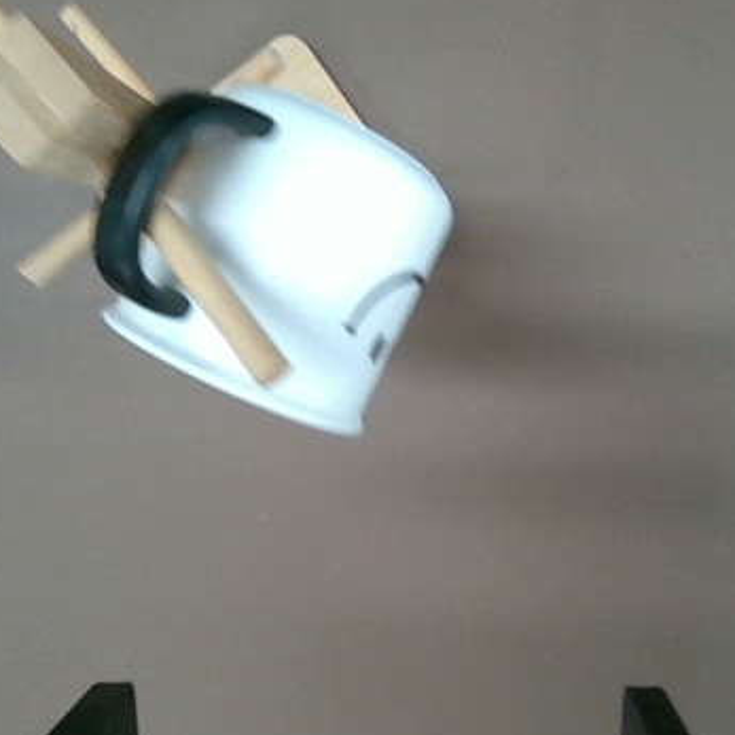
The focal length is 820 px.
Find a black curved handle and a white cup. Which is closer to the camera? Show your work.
Black curved handle: pixel (155, 147), depth ≈ 21.9 cm
White cup: pixel (325, 221), depth ≈ 25.3 cm
Comparison: 21.9 < 25.3
Closer to the camera: black curved handle
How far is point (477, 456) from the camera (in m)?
0.556
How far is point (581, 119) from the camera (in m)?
0.524
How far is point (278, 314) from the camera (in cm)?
24.9
